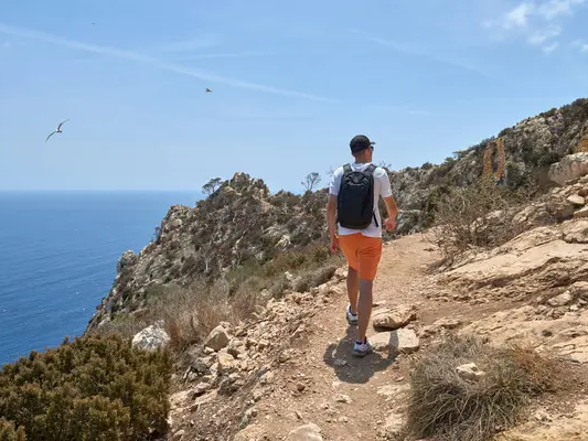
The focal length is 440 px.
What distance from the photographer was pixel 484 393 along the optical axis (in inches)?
103

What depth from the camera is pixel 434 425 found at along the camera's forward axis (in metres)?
2.73

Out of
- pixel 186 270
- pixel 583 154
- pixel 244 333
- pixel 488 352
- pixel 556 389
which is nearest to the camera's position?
pixel 556 389

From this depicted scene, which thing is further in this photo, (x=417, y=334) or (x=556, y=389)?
(x=417, y=334)

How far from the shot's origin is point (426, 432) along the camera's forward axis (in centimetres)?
274

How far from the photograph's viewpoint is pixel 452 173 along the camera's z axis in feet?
76.8

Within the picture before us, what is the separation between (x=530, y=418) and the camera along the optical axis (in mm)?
2402

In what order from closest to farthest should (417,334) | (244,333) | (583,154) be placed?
(417,334)
(244,333)
(583,154)

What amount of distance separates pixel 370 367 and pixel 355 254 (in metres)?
1.05

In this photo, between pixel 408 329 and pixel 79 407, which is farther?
pixel 408 329

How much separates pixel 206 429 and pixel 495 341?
8.34ft

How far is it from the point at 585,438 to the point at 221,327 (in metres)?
4.30

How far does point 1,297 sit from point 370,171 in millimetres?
62956

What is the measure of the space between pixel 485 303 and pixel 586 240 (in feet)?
5.01

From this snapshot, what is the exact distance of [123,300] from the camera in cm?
2972

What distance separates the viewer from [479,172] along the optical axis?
2158 centimetres

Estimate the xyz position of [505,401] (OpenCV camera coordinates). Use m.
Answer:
(1.22, 1.05, 2.53)

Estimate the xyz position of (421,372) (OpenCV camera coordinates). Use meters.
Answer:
(0.89, 1.05, 3.02)

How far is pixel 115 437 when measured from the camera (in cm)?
377

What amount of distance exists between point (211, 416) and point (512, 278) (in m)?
3.56

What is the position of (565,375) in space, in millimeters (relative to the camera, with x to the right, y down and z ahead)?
(1640, 937, 2646)

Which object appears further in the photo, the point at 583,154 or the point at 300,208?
the point at 300,208

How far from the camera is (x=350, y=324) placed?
4932 millimetres
